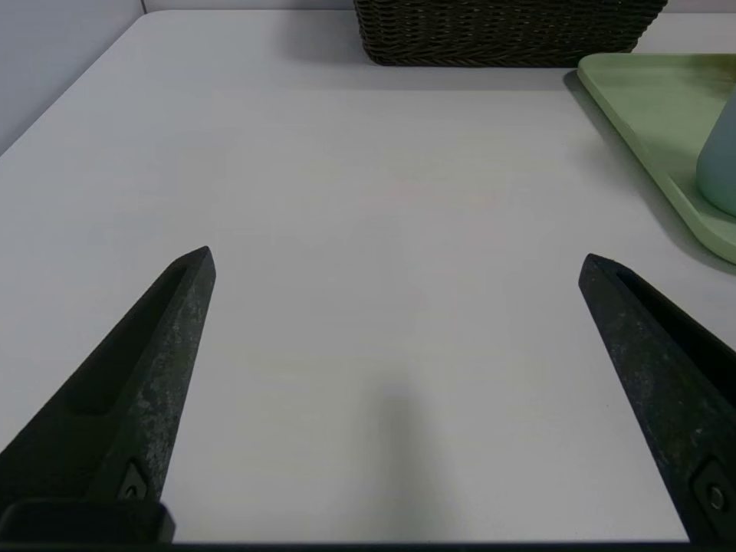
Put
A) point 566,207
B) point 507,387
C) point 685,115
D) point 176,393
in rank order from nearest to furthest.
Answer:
point 176,393 < point 507,387 < point 566,207 < point 685,115

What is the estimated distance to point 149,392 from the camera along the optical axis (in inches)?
3.19

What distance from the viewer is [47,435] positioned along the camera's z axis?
0.068 metres

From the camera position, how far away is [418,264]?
251 mm

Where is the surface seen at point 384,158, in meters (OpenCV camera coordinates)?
(0.011, -0.077, 0.324)

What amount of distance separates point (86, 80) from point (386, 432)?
0.406m

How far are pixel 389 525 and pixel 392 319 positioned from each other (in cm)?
8.9

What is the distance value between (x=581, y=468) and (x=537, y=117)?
267mm

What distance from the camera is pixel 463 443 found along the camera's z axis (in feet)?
0.599

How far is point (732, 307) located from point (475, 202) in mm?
135

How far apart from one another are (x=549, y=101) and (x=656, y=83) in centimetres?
9.9

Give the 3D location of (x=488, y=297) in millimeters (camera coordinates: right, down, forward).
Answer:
(57, 10, 236)

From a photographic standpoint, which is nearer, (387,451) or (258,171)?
(387,451)

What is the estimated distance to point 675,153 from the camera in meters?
0.324

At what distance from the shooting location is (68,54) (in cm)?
41.9

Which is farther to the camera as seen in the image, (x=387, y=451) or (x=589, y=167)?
(x=589, y=167)

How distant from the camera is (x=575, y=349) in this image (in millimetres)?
214

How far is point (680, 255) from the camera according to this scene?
257 mm

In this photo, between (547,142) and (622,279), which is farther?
(547,142)

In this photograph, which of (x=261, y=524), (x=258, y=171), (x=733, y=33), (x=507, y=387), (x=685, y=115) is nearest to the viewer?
(x=261, y=524)

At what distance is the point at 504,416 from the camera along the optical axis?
0.191m

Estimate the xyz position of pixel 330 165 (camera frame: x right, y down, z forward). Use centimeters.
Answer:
(-2.4, -7.1, 31.8)

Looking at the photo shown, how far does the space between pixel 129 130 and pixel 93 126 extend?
0.030 metres
